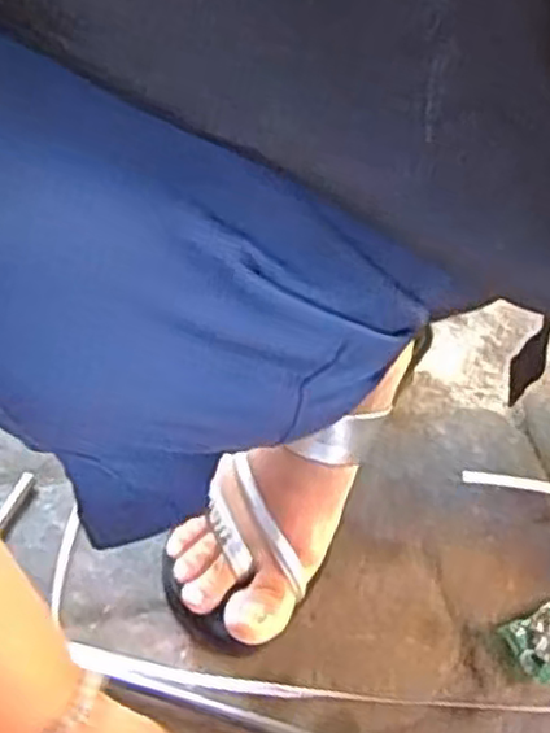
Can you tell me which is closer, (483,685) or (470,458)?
(483,685)

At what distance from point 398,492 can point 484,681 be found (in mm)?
131

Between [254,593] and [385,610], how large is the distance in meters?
0.081

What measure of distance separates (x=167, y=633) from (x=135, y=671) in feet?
0.091

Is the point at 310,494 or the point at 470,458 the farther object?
the point at 470,458

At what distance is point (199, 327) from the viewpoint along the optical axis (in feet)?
0.686

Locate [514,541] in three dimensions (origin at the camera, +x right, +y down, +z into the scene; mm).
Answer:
(148, 109, 554)

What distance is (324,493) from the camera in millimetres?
510

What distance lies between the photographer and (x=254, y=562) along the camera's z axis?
0.508 m

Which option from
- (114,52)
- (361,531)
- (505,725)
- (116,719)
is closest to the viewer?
(114,52)

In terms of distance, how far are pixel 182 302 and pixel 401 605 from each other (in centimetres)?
36.8

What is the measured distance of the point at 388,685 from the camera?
492 millimetres

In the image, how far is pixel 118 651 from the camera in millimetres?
502

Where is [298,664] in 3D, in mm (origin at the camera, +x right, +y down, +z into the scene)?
(13, 166, 499)

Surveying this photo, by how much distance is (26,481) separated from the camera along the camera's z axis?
0.564 m

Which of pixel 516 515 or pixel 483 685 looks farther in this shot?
pixel 516 515

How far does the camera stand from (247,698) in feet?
1.588

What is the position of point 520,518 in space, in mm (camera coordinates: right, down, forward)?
(155, 96, 564)

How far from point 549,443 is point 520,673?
0.553 feet

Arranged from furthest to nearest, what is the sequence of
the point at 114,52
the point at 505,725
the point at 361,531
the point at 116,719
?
1. the point at 361,531
2. the point at 505,725
3. the point at 116,719
4. the point at 114,52

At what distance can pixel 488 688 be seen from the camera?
1.616 feet

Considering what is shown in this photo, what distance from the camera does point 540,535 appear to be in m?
0.556

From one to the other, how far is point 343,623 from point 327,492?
0.078 meters
